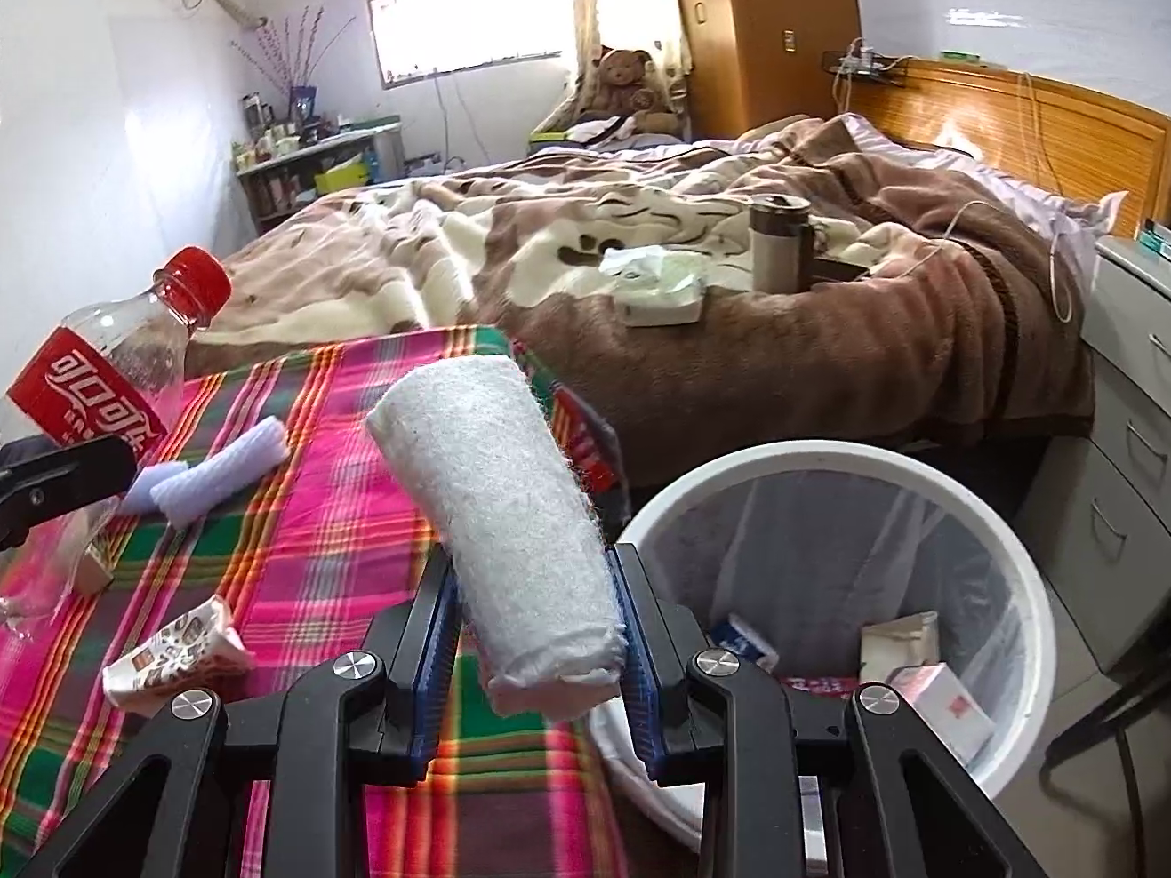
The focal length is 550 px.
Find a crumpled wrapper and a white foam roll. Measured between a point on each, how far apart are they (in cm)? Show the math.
Crumpled wrapper: at (169, 658), depth ≈ 21.3 cm
White foam roll: at (512, 512), depth ≈ 10.8 cm
Gap across the image ≈ 20.1 cm
Depth gap = 21.3 - 10.8 = 10.5 cm
Total distance = sqrt(gap across the image^2 + depth gap^2) = sqrt(20.1^2 + 10.5^2) = 22.7 cm
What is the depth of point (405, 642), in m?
0.085
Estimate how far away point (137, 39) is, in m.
1.278
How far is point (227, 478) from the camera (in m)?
0.342
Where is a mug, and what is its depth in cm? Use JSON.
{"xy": [778, 241], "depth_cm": 61.4}
